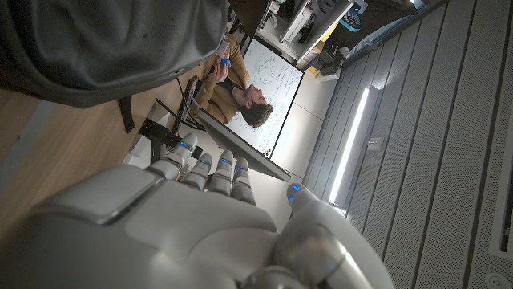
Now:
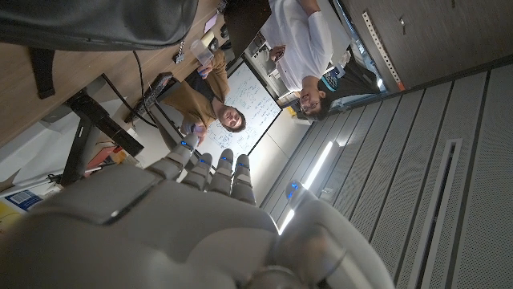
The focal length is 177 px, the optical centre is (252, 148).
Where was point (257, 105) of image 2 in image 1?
[277, 77]
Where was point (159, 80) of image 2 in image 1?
[190, 86]
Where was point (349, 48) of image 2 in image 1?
out of view
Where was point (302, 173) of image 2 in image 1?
[341, 131]
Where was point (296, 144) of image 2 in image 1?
[327, 103]
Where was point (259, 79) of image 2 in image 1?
[272, 50]
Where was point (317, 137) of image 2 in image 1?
[350, 88]
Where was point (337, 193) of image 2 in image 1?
[385, 141]
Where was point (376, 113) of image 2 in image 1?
[416, 37]
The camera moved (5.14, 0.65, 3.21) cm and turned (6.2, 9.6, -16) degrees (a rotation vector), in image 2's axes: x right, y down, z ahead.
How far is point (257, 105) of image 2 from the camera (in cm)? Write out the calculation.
In image 1: (277, 77)
Lens distortion: small, but non-square pixels can throw off triangulation
Depth by eye ~ 223.4 cm
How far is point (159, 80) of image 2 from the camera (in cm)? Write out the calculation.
In image 1: (190, 86)
Lens distortion: small, but non-square pixels can throw off triangulation
Depth by eye ~ 79.9 cm
